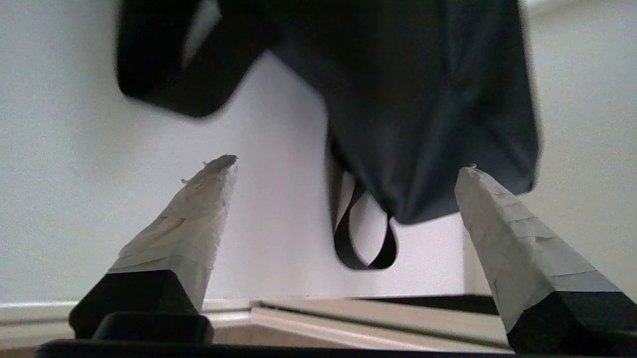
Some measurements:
Tell me if pixel (426, 329) is nearer to the camera than 30 inches. Reply YES or NO.
YES

Let me know the depth of pixel (369, 341). Round it. Don't use digits.
Twenty-one inches

Give the depth of pixel (302, 333) relative to the camera. Round it. Don't use digits.
Twenty-four inches

How far does pixel (334, 337) lie from the point of view of this shot? Round it. Don't use digits.
Twenty-two inches

Depth to pixel (341, 313), please. Round it. Don't use digits.
Twenty-three inches

Compute the depth of pixel (272, 320) in camera coordinates. Round it. Don't use digits.
Twenty-six inches

